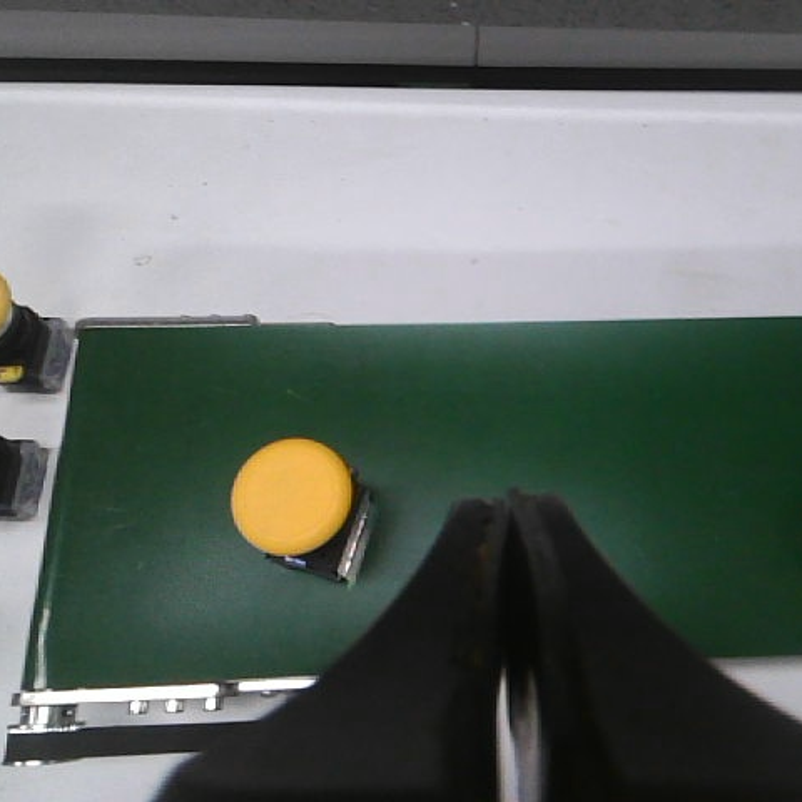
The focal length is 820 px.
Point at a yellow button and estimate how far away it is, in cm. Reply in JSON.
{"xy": [291, 493], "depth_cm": 29.0}
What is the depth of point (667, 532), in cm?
33.8
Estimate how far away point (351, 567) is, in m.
0.32
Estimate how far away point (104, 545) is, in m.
0.33
